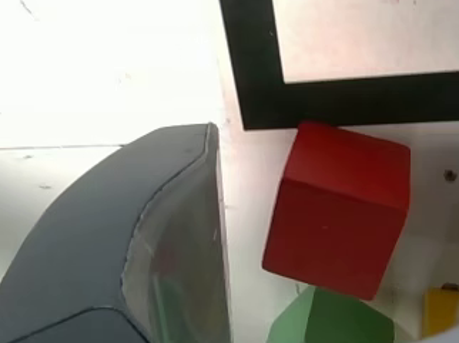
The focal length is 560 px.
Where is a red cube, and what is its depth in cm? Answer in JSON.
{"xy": [341, 205], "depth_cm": 16.9}
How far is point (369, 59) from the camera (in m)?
0.184
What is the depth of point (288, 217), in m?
0.177
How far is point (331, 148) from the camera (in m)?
0.187
